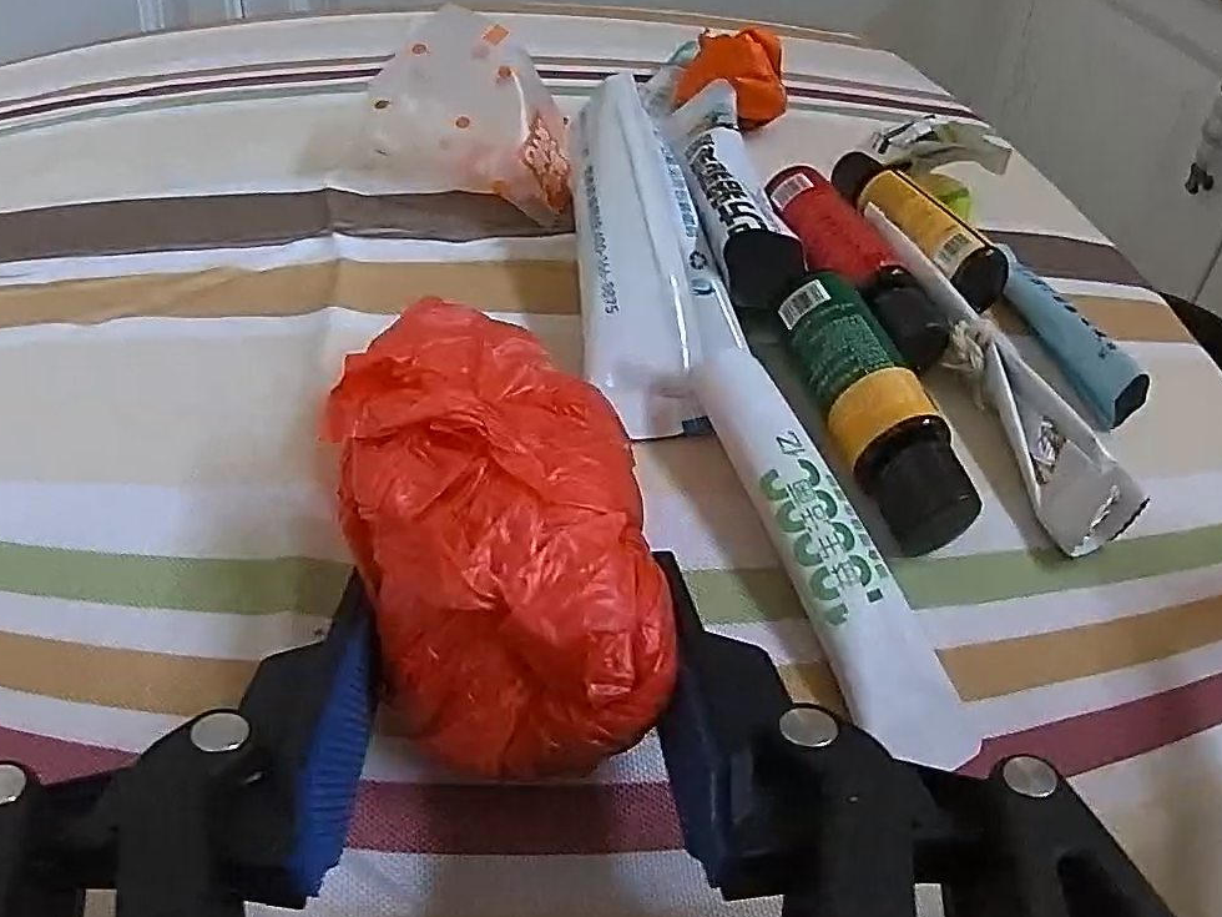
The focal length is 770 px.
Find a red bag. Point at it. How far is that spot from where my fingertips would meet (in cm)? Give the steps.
Where the fingertips would meet: pixel (509, 594), depth ~ 13.1 cm
Red bag: pixel (489, 489), depth ~ 10.0 cm
Forward = object depth - fingertip depth = 10.0 - 13.1 = -3.1 cm
Right of the fingertips ~ -0.3 cm
Down from the fingertips ~ -2.2 cm
Total distance = sqrt(forward**2 + right**2 + down**2) = sqrt((-3.1)**2 + (-0.3)**2 + (-2.2)**2) = 3.8 cm
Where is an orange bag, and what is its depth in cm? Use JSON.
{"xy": [746, 60], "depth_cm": 25.6}
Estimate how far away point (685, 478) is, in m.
0.153
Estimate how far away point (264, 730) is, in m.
0.079
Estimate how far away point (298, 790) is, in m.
0.071
